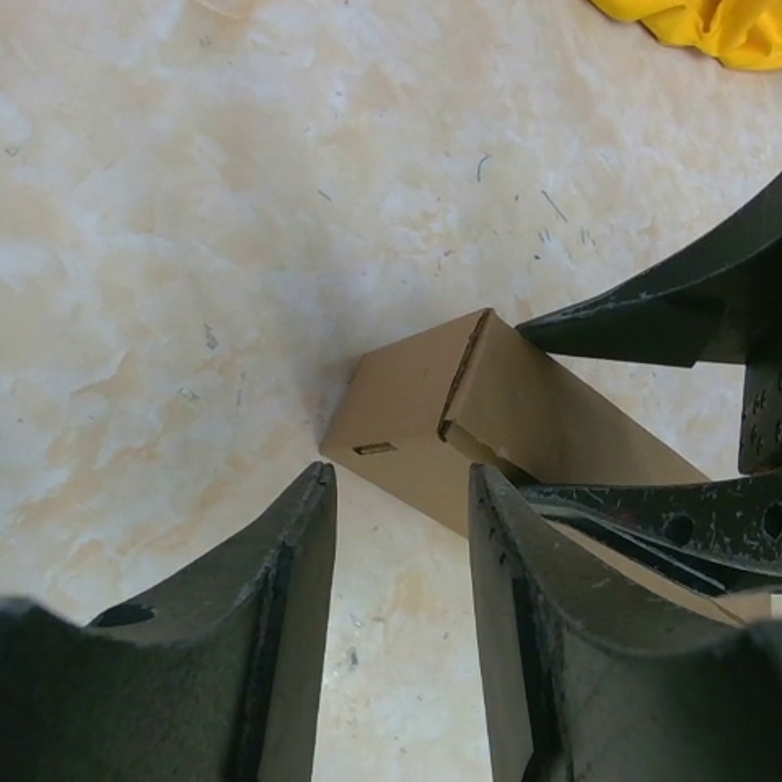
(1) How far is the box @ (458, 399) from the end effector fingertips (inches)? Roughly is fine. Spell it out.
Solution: three inches
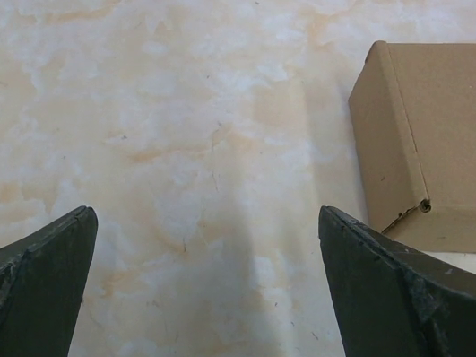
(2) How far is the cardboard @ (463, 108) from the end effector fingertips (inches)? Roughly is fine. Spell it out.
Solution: five inches
